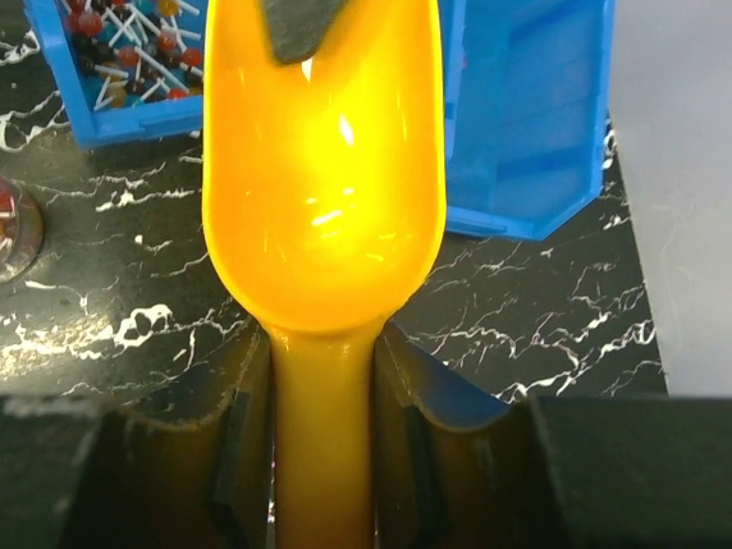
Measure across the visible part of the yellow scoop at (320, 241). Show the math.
True span ≈ 5.4 cm
Edges: (207, 241), (439, 241)
Span in the image = 439 − 207 = 232 px
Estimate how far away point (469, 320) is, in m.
0.47
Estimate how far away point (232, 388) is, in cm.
8.7
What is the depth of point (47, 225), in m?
0.35
